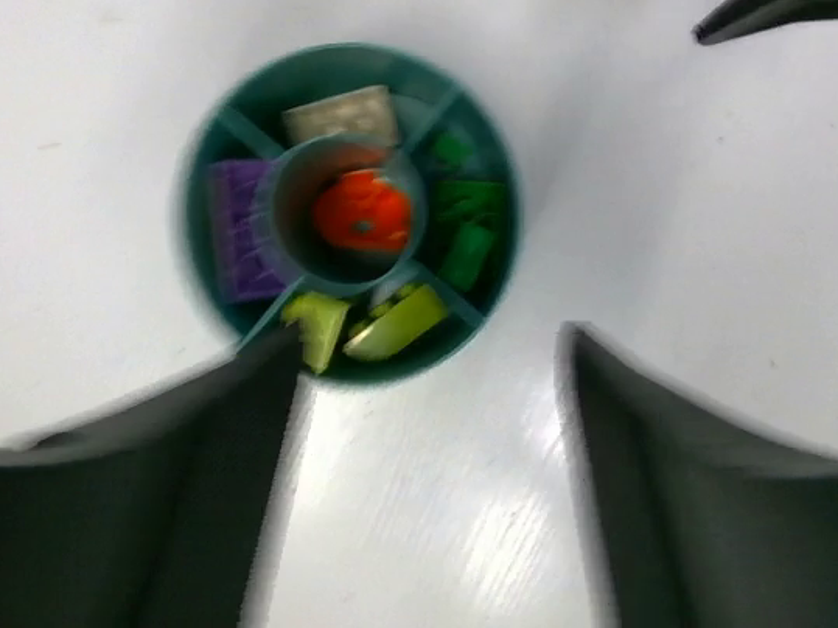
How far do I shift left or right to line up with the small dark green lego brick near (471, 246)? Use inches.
To be in line with the small dark green lego brick near (471, 246), the fingertips should slide 0.4 in right.

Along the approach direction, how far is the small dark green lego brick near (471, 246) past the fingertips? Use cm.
Looking down the gripper's axis, the fingertips are behind the small dark green lego brick near (471, 246) by 11.3 cm.

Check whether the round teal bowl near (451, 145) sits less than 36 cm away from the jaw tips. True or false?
True

